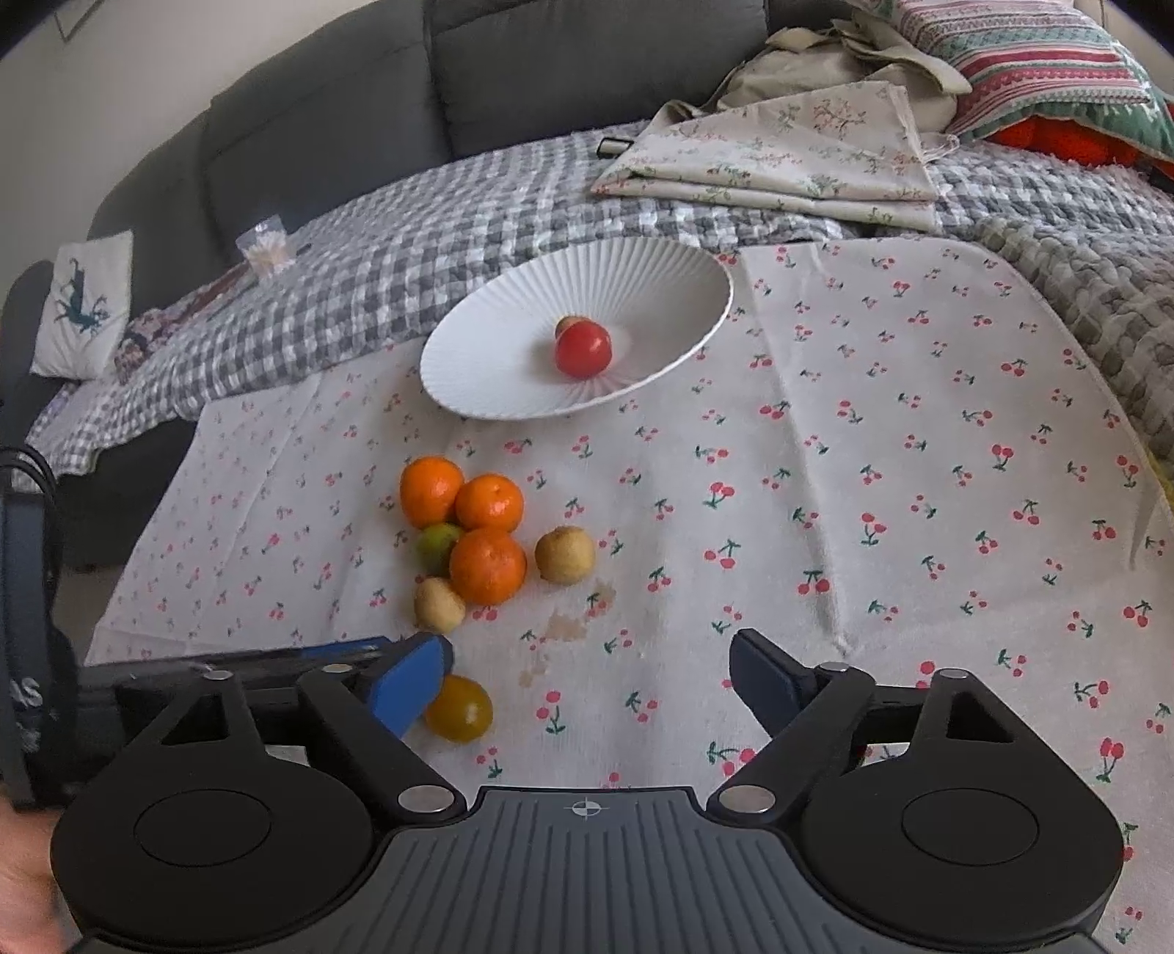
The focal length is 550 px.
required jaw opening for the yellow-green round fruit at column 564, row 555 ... 3 centimeters
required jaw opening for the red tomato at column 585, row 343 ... 4 centimeters
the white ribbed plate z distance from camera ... 37 centimeters
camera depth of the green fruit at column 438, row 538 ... 27 centimeters
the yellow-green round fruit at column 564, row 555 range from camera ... 25 centimeters
